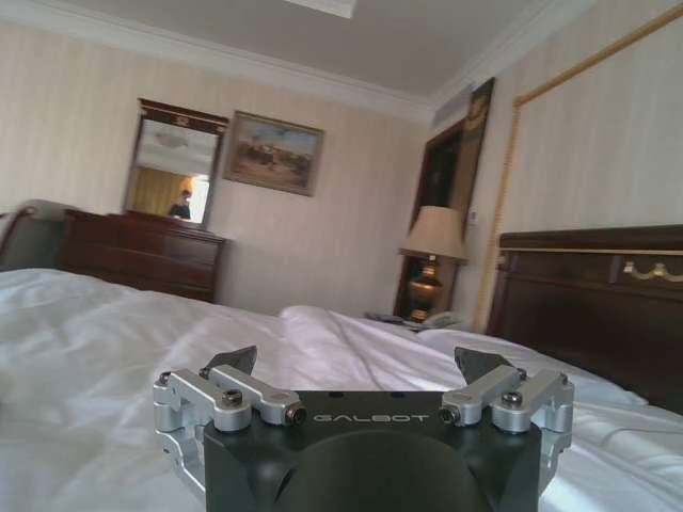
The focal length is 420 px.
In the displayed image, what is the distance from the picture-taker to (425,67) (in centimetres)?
332.3

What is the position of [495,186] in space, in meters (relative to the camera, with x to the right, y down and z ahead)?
(0.948, -0.435, 2.484)

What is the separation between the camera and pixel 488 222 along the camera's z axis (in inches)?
97.83

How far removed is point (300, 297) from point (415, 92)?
2152 mm

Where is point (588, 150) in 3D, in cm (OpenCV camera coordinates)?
(107.4, -46.2, 176.6)

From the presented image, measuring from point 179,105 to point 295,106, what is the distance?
998 mm

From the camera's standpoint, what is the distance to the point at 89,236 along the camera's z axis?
3056mm

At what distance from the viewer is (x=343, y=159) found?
384.2 centimetres

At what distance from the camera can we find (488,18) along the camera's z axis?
8.409ft

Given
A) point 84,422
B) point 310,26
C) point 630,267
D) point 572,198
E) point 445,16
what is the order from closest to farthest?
1. point 84,422
2. point 630,267
3. point 572,198
4. point 445,16
5. point 310,26

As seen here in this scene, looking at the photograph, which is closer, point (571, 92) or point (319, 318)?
point (319, 318)

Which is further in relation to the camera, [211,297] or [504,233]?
[211,297]

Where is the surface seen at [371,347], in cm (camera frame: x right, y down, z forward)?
(9.7, 24.4, 115.4)

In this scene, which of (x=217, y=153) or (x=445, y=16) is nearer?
(x=445, y=16)

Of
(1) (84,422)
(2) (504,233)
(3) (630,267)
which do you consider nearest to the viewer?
(1) (84,422)

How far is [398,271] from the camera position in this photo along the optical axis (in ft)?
12.99

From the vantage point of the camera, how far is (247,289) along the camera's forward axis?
3.74 m

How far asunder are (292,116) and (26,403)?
3.48 metres

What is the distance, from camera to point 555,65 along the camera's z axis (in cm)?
212.2

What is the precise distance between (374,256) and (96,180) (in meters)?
2.50

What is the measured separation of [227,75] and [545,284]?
123.72 inches

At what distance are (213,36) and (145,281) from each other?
2097 millimetres

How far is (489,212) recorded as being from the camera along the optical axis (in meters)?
2.49
